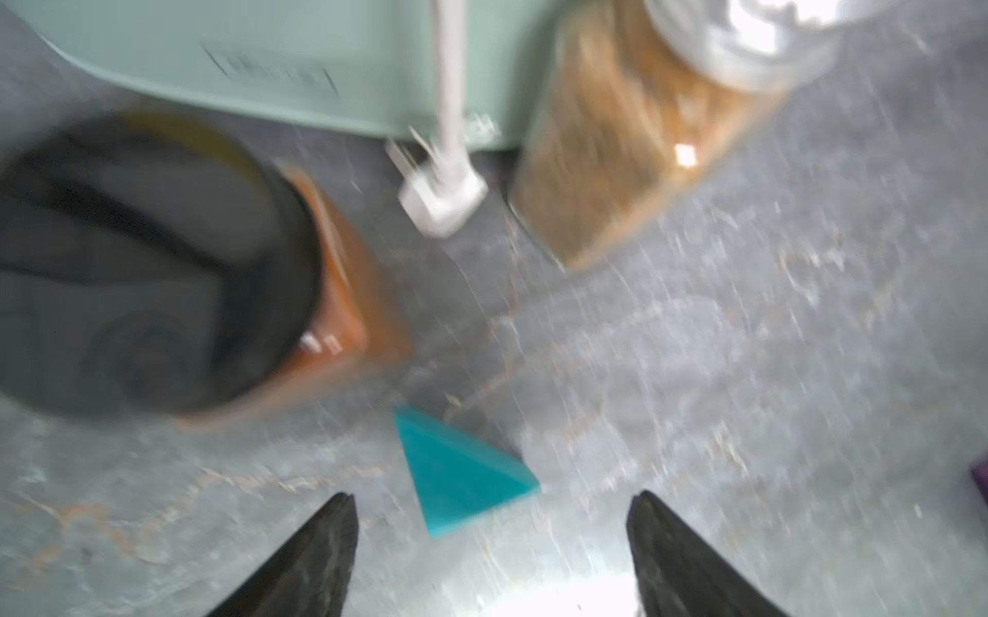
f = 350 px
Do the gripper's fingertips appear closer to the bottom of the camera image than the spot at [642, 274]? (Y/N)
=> Y
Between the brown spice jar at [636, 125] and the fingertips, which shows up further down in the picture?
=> the fingertips
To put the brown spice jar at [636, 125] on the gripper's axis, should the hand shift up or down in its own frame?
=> up
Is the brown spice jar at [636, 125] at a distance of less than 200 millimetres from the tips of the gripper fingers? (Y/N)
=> Y
